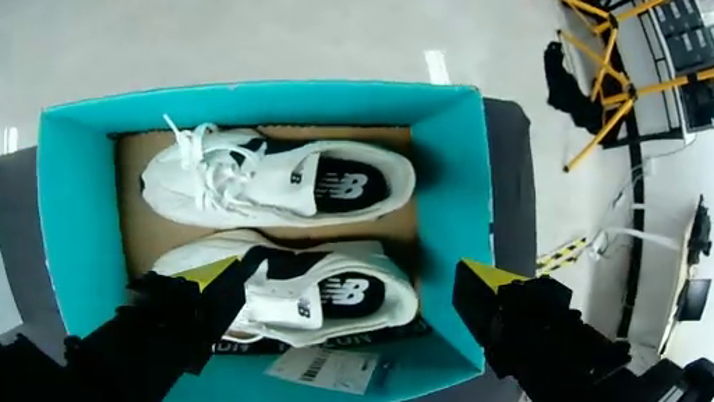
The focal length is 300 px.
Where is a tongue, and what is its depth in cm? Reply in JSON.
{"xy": [282, 184], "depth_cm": 24.6}
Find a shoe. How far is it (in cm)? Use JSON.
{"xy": [223, 179], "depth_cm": 25.3}
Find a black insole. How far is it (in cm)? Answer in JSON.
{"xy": [346, 184], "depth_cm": 30.7}
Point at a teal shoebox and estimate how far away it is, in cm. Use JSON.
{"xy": [442, 115], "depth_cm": 29.7}
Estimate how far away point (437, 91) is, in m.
0.234
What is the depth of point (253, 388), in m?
0.215
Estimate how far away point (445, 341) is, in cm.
29.5
